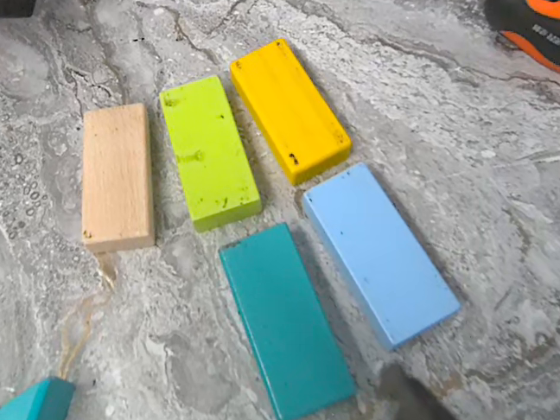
Work out whether point (513, 67) or point (124, 347) is the more distant one.
Point (513, 67)
Checking: how far is point (16, 105) from my camera right now (cm)?
26.7 cm
How far does the camera sit from point (259, 327) (cm)?
22.6 cm
Distance of point (480, 28) from camera < 20 cm? (yes/no)
No
What's the distance from my viewpoint to point (302, 276) (cm)?
23.3 cm
